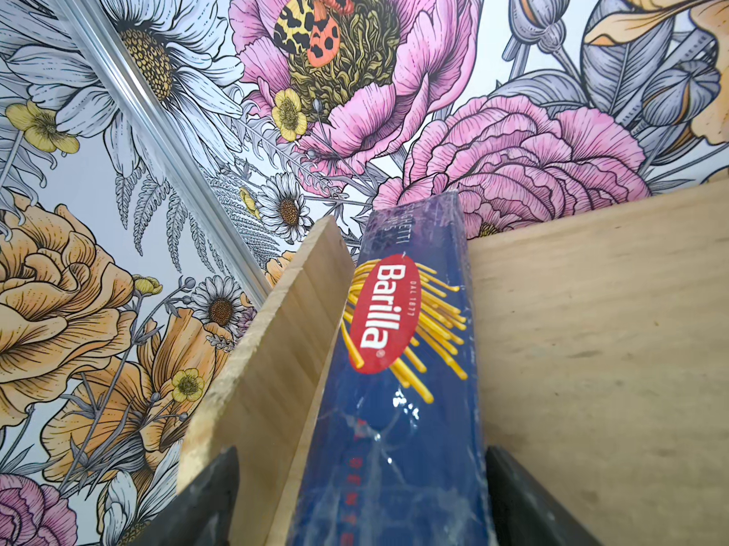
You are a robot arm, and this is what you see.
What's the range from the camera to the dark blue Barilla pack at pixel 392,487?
82 mm from the camera.
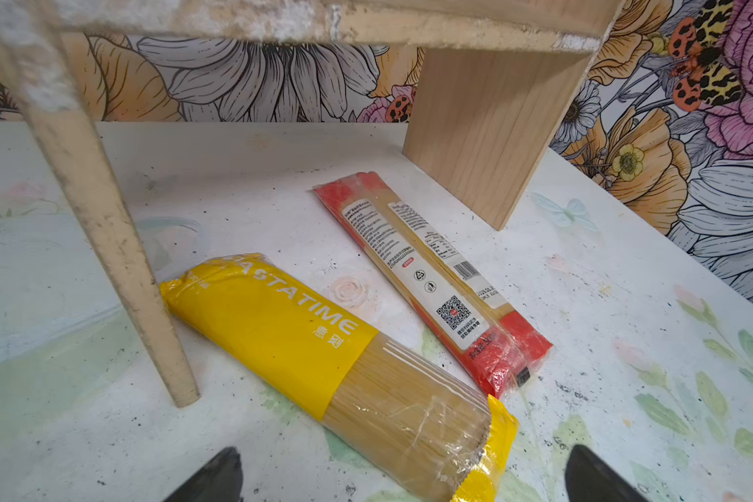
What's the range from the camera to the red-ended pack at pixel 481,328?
288 mm from the camera.
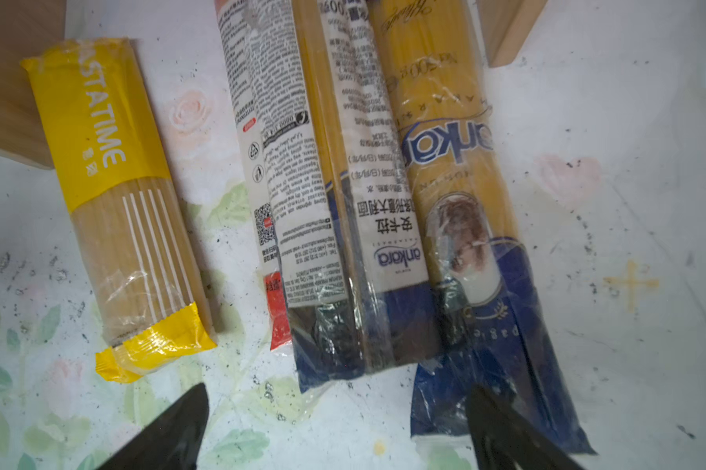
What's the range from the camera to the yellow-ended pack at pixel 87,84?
208 mm from the camera.
